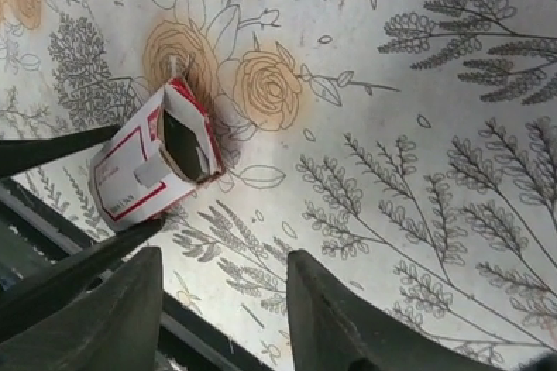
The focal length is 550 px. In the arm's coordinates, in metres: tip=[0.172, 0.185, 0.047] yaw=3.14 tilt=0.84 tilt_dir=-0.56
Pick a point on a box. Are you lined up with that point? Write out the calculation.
Box: at (162, 154)
Where the gripper would land if lowered straight down: (318, 202)
Error right in the picture ≈ -0.052 m
Error up in the picture ≈ 0.009 m
Picture right, in the arm's axes = (cos(yaw), sin(yaw)) = (cos(3.14), sin(3.14)) = (-1.000, 0.002)
Picture up, in the arm's axes = (-sin(yaw), cos(yaw)) = (-0.002, -1.000)
Move = error right · picture right + error up · picture up = -0.052 · (-1.000, 0.002) + 0.009 · (-0.002, -1.000) = (0.052, -0.009) m
Goal = tip + move = (0.172, 0.185) + (0.052, -0.009) = (0.224, 0.176) m
Length of the move = √(0.052² + (-0.009)²) = 0.053 m
Lined up (within 0.02 m)? 0.053 ≥ 0.02, so no
